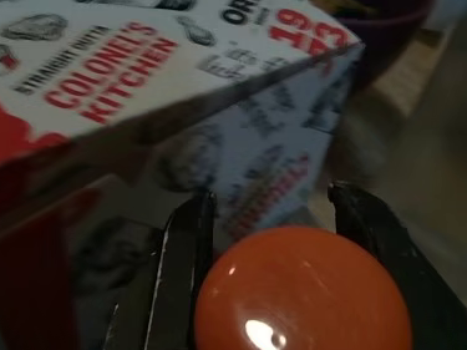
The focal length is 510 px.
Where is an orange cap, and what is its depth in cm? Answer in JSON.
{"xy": [304, 324], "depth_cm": 5.9}
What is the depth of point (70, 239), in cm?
11.5
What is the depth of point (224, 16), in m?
0.15
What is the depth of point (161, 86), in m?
0.12
